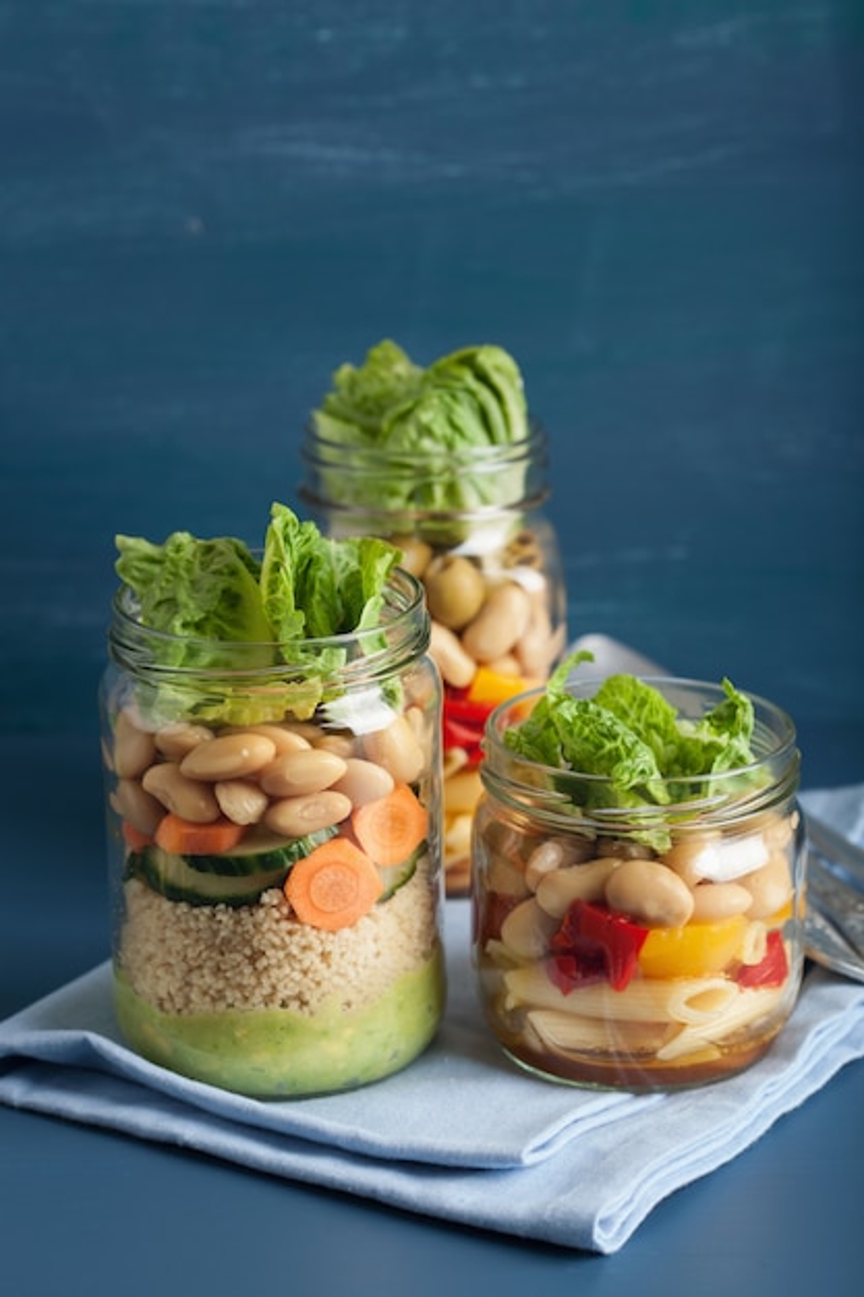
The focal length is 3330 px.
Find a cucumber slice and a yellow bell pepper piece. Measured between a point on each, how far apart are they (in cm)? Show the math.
Cucumber slice: at (197, 881), depth ~ 83.5 cm
Yellow bell pepper piece: at (693, 949), depth ~ 83.0 cm
Gap across the image ~ 12.5 cm
Depth gap = 83.5 - 83.0 = 0.5 cm
Distance = sqrt(gap across the image**2 + depth gap**2) = sqrt(12.5**2 + 0.5**2) = 12.5 cm
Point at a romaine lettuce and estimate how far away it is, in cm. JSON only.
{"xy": [253, 614], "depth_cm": 84.7}
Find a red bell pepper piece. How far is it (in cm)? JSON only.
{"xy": [595, 947], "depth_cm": 83.2}
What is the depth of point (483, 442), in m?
0.989
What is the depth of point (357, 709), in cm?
84.4
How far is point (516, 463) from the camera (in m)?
0.988
